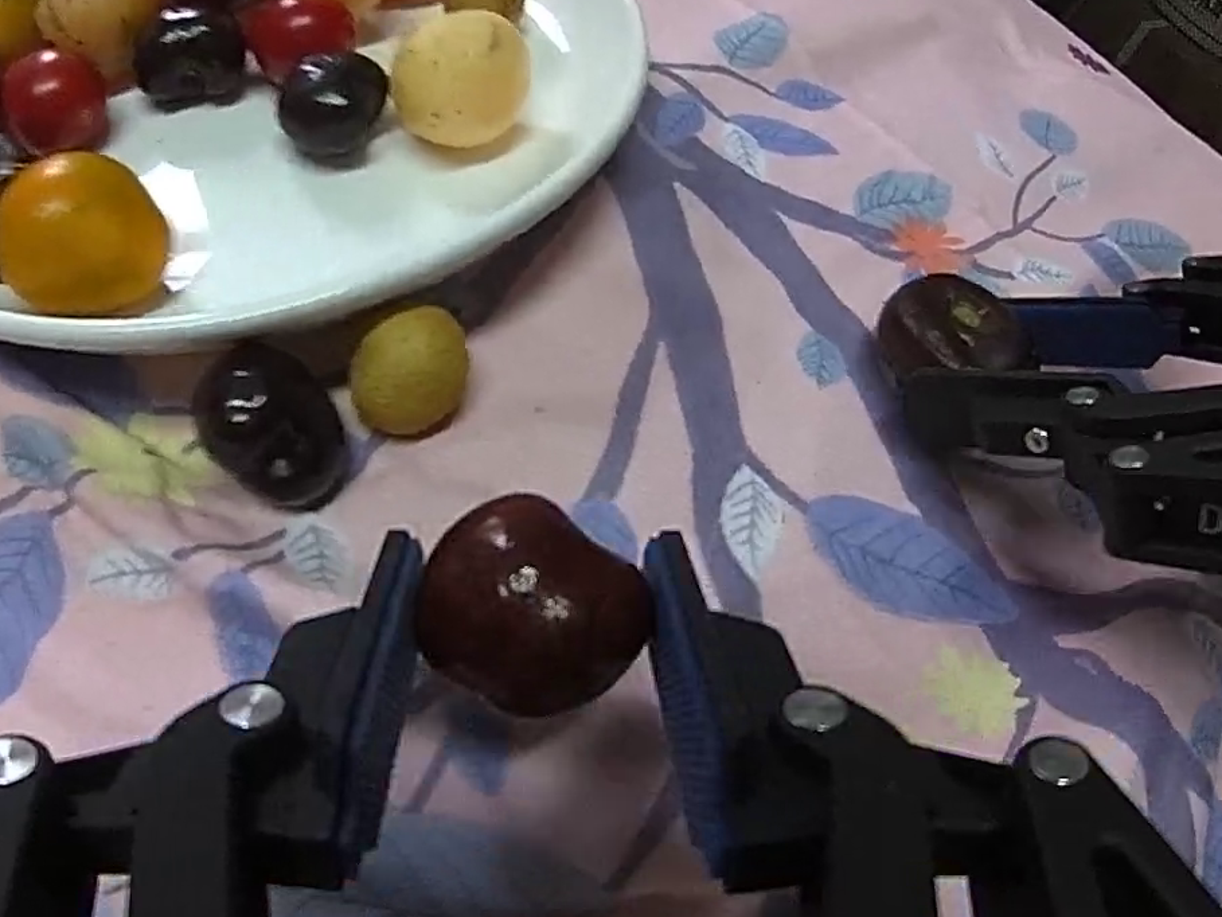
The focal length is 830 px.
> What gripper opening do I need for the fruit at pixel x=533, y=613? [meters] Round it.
0.03 meters
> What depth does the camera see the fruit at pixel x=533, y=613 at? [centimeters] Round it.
10 centimeters
